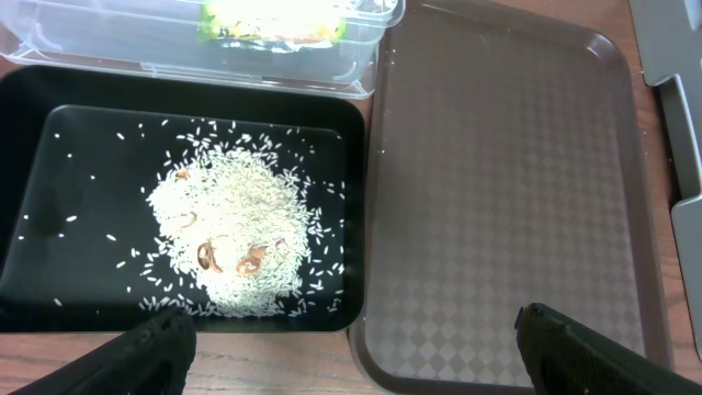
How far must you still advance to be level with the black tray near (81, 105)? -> 9.0 inches.
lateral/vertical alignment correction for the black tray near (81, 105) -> Left: 9.0 inches and up: 0.5 inches.
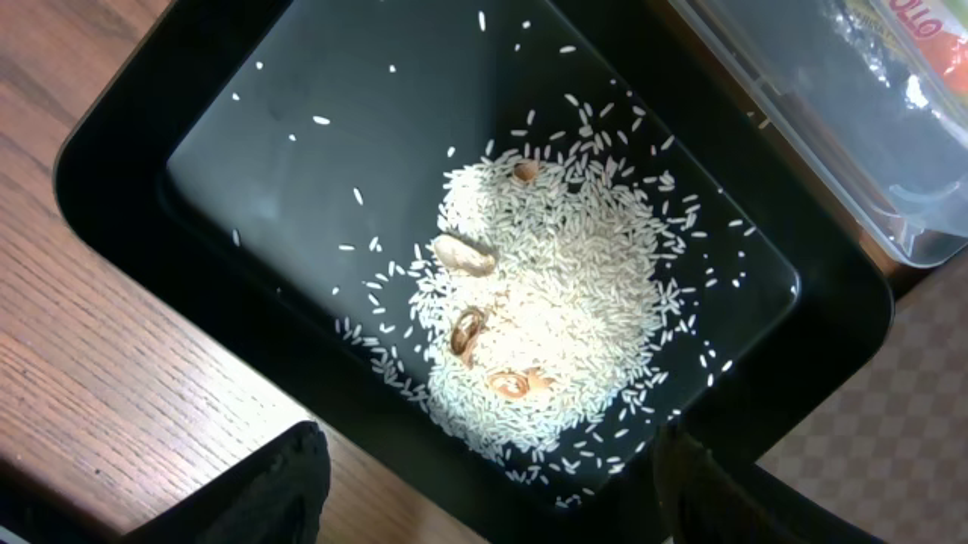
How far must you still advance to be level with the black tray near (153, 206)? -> 4.7 inches.
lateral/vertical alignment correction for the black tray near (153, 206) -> Left: 5.4 inches and up: 0.4 inches.
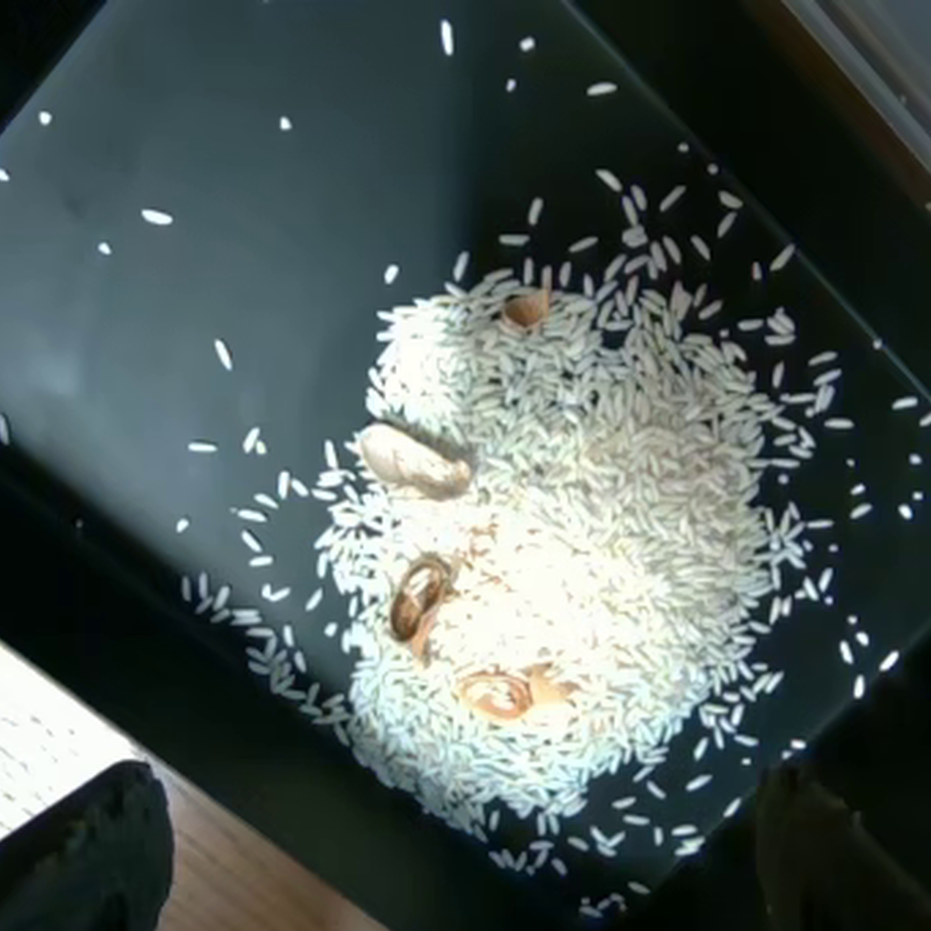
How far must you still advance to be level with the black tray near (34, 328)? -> 4.9 inches.
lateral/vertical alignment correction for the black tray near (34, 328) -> Left: 3.8 inches and up: 0.7 inches.
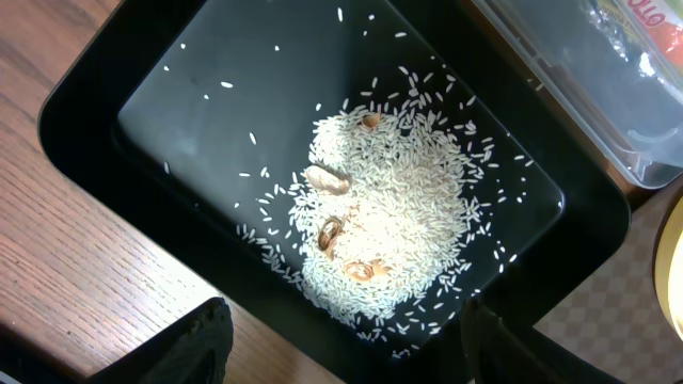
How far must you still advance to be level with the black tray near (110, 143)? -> 4.8 inches.
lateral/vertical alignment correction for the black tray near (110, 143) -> Left: 5.3 inches and up: 0.4 inches.
